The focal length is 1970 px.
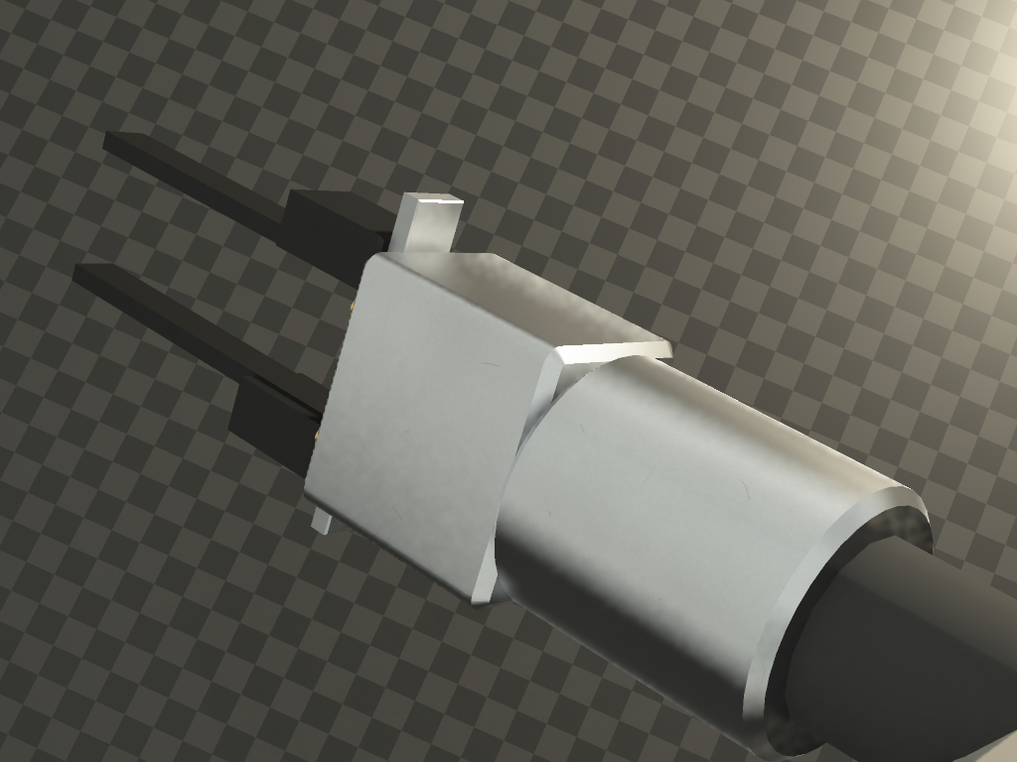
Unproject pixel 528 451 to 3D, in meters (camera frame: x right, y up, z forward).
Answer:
(0.004, -0.015, 0.426)

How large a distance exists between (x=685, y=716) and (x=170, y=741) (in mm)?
193

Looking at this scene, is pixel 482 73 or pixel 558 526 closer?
pixel 558 526

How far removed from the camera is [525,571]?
43.0cm

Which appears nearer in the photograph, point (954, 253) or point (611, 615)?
point (611, 615)

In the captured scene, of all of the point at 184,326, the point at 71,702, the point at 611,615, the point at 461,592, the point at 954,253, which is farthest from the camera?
the point at 954,253

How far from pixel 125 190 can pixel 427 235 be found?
34.8 cm

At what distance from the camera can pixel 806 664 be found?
15.47 inches

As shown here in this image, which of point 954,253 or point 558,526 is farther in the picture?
point 954,253

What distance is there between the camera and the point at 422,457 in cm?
45.4

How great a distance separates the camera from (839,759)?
2.411ft

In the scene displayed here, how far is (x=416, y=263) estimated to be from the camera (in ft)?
1.525

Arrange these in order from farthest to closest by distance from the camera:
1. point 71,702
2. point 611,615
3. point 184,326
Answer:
point 71,702 → point 184,326 → point 611,615

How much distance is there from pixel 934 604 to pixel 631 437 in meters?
0.073

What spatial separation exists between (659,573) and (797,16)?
18.40 inches

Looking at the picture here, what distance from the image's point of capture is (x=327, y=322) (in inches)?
30.80

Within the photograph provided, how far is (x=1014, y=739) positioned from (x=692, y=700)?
0.072 meters

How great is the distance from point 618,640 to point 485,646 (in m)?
0.335

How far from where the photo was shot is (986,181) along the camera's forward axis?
0.800 metres

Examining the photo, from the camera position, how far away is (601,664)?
29.32 inches

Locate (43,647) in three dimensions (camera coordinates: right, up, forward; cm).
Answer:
(-17.6, -10.1, 74.6)

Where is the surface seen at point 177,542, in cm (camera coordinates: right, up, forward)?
(-12.7, -6.2, 75.8)

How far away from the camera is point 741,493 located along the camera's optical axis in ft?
1.317
